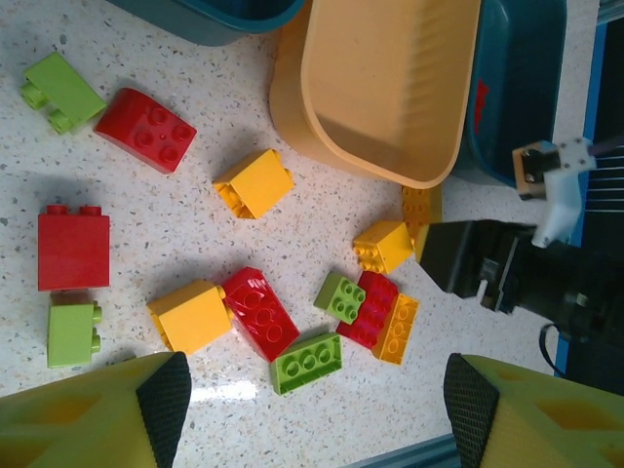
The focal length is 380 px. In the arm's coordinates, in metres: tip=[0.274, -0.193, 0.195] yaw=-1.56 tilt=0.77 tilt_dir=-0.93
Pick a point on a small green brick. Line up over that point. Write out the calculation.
Small green brick: pixel (341, 297)
Spot straight below the gripper: (140, 274)
Gap right in the image ≈ 0.150 m
Gap up in the image ≈ -0.031 m
Image right, in the arm's axes = (cos(yaw), sin(yaw)) = (cos(-1.56), sin(-1.56)) = (0.011, -1.000)
Image up, in the arm's axes = (-sin(yaw), cos(yaw)) = (1.000, 0.011)
Move = gap right · image right + gap up · image up = 0.150 · (0.011, -1.000) + (-0.031) · (1.000, 0.011) = (-0.029, -0.150) m
New position = tip + move = (0.274, -0.193) + (-0.029, -0.150) = (0.245, -0.343) m
Distance to move = √((-0.029)² + (-0.150)²) = 0.153 m
Lined up already (within 0.02 m)? 0.153 ≥ 0.02, so no
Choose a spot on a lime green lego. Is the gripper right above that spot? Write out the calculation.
Lime green lego: pixel (53, 82)
Spot straight below the gripper: (140, 274)
Gap right in the image ≈ -0.046 m
Gap up in the image ≈ 0.103 m
Image right, in the arm's axes = (cos(yaw), sin(yaw)) = (cos(-1.56), sin(-1.56)) = (0.011, -1.000)
Image up, in the arm's axes = (-sin(yaw), cos(yaw)) = (1.000, 0.011)
Move = gap right · image right + gap up · image up = -0.046 · (0.011, -1.000) + 0.103 · (1.000, 0.011) = (0.102, 0.047) m
New position = tip + move = (0.274, -0.193) + (0.102, 0.047) = (0.376, -0.146) m
Distance to move = √(0.102² + 0.047²) = 0.112 m
Lined up (within 0.02 m)? 0.112 ≥ 0.02, so no
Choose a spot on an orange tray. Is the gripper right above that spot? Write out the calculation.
Orange tray: pixel (371, 83)
Spot straight below the gripper: (140, 274)
Gap right in the image ≈ 0.195 m
Gap up in the image ≈ 0.156 m
Image right, in the arm's axes = (cos(yaw), sin(yaw)) = (cos(-1.56), sin(-1.56)) = (0.011, -1.000)
Image up, in the arm's axes = (-sin(yaw), cos(yaw)) = (1.000, 0.011)
Move = gap right · image right + gap up · image up = 0.195 · (0.011, -1.000) + 0.156 · (1.000, 0.011) = (0.158, -0.193) m
New position = tip + move = (0.274, -0.193) + (0.158, -0.193) = (0.432, -0.386) m
Distance to move = √(0.158² + (-0.193)²) = 0.249 m
Lined up (within 0.02 m)? 0.249 ≥ 0.02, so no
